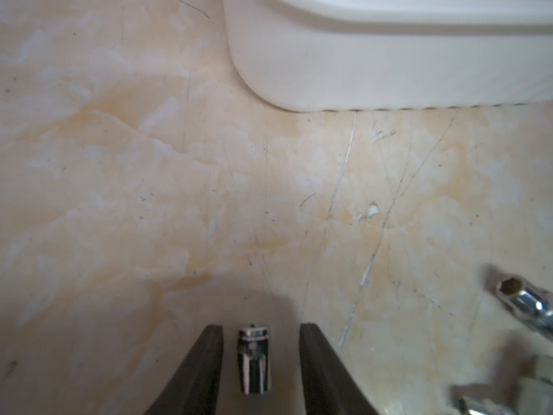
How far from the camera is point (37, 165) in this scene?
0.104 m

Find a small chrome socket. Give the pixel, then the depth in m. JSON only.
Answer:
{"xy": [254, 359], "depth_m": 0.092}

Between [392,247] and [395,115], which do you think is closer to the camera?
[392,247]

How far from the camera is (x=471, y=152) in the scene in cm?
14.8

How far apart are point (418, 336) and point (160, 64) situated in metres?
0.189

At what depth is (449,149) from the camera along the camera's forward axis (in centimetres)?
14.6

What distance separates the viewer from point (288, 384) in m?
0.100

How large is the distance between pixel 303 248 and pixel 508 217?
0.393 ft

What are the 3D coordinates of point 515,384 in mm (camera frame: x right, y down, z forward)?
(110, 77, 117)

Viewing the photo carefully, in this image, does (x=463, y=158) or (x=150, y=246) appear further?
(x=463, y=158)

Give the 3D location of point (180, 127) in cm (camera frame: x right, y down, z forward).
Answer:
(-5.2, -4.0, 12.1)

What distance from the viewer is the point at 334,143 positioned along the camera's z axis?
0.134 metres

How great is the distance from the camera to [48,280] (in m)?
0.093

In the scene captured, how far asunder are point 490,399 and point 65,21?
11.23 inches

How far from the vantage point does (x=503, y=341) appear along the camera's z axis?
0.397ft

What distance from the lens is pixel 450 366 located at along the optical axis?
0.373 ft
